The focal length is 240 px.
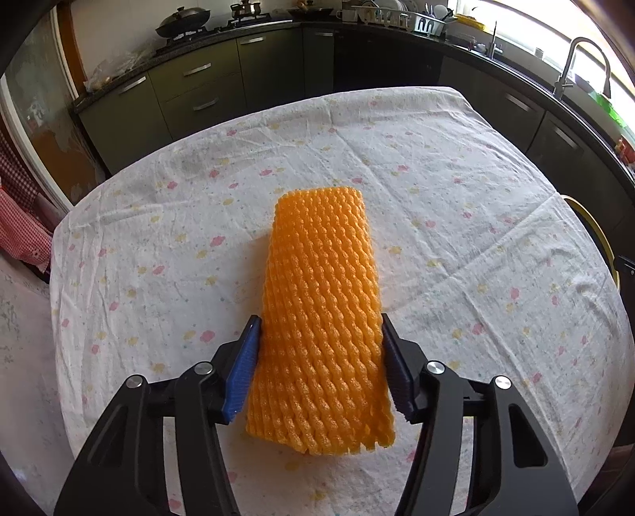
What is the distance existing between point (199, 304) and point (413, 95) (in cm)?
34.7

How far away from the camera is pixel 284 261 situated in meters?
0.116

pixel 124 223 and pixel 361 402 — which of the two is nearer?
pixel 361 402

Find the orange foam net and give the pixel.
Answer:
(324, 302)

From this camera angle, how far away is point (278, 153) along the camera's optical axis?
209 mm

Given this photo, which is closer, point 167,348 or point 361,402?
point 361,402

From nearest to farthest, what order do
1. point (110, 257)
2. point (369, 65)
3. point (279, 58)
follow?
point (110, 257) < point (369, 65) < point (279, 58)

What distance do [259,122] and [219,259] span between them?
146 millimetres

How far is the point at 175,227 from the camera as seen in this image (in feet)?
0.549

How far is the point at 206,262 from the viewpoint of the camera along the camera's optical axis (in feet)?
0.497

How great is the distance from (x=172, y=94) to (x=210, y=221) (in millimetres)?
1214

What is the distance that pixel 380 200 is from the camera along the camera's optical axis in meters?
0.177

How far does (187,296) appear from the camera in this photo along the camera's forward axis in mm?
139

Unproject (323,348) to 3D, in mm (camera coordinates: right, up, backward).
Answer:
(3, -34, -92)

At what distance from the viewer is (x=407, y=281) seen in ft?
0.464

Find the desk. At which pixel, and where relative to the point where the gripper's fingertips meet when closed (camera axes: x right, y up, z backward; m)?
(476, 246), offset (0.121, 0.046, -0.023)

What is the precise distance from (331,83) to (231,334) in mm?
1386

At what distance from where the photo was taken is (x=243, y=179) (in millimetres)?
193

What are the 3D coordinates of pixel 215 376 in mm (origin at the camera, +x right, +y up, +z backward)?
(-33, -38, -70)
